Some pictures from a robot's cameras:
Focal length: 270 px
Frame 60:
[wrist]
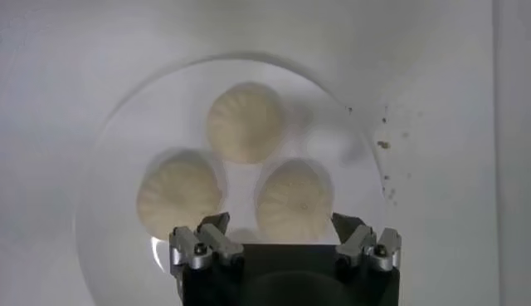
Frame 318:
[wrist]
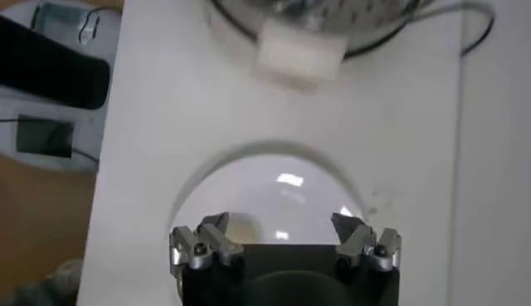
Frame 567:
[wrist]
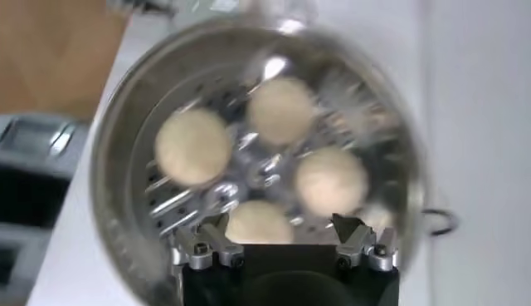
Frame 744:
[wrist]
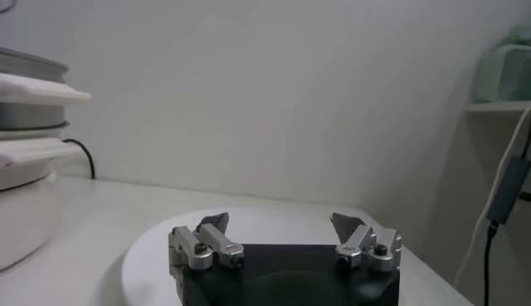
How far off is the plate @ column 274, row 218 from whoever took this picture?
460 millimeters

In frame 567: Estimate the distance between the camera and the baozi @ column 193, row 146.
263 millimeters

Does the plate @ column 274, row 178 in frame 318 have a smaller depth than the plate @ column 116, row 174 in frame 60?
no

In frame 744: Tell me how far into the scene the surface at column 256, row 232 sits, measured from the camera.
429 millimeters

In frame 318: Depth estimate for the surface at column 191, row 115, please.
429 millimeters

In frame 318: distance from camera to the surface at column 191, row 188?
423 millimeters

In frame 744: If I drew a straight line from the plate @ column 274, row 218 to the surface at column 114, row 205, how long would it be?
290 millimeters

